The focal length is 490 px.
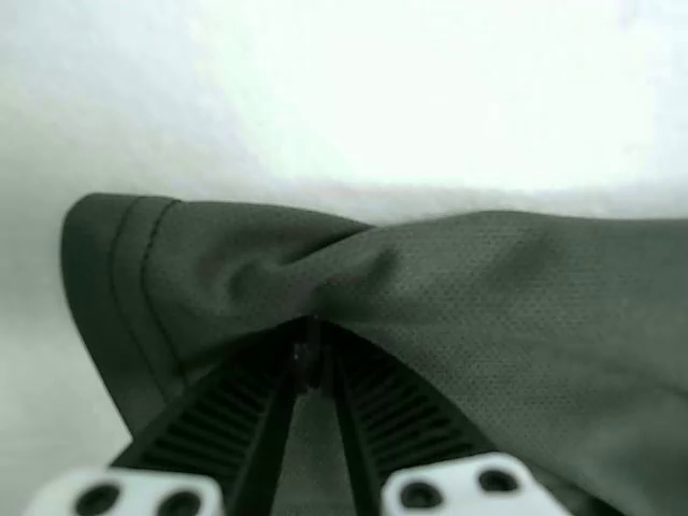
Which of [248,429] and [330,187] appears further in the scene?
[330,187]

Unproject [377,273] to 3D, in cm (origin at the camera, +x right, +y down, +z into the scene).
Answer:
(1.1, 0.5, 11.6)

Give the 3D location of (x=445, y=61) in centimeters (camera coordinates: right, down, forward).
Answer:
(2.5, -4.3, 11.1)

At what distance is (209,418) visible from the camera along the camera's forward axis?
0.293 ft

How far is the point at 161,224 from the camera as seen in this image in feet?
0.38

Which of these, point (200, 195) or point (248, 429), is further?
point (200, 195)

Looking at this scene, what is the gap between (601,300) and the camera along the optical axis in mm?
119

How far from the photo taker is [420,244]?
0.383ft

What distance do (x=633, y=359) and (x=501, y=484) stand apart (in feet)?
0.23

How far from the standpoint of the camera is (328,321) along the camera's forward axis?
0.407ft

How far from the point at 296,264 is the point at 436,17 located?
0.06m

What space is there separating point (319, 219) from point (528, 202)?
2.15 inches

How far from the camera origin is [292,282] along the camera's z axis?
116mm

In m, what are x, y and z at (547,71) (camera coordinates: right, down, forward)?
(0.049, -0.041, 0.113)

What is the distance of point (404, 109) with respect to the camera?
116mm

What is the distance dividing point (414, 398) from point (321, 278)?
3.5 centimetres

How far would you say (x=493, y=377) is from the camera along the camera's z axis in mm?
123

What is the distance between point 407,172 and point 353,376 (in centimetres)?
5.3

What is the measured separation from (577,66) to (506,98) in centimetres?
1.7

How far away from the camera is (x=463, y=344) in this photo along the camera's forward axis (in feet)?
0.40
